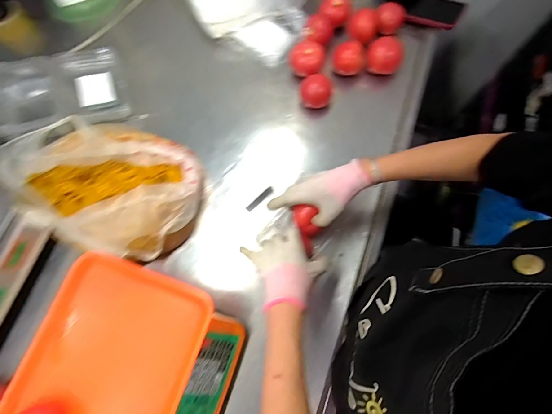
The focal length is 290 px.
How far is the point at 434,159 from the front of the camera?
42.1 cm

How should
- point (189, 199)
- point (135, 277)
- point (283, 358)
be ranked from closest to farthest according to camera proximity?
point (283, 358) < point (135, 277) < point (189, 199)

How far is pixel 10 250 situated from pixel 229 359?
1.403 ft

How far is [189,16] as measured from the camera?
2.242 ft

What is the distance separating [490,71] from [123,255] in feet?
4.153

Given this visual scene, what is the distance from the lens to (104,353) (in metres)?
0.439

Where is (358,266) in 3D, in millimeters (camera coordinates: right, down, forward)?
(154, 110, 537)

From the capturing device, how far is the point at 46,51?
0.811 meters

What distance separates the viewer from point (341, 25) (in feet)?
2.204

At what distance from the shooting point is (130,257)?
0.515 meters

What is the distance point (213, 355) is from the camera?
0.462 m

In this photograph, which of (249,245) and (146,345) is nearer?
(146,345)

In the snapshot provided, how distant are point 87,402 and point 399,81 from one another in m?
0.807

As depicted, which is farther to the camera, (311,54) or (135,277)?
(311,54)

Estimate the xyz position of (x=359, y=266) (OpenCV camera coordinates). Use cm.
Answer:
(15.4, 11.0, 53.6)

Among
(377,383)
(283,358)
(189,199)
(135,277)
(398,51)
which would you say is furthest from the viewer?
(398,51)

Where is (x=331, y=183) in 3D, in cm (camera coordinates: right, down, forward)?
(8.6, -3.7, 45.0)

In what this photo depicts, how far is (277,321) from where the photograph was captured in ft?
1.253

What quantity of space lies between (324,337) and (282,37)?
2.281 ft

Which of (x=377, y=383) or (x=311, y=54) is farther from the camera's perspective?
(x=311, y=54)

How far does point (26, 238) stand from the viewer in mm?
521

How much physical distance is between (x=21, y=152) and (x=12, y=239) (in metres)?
0.154

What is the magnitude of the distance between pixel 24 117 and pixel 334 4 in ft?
2.475
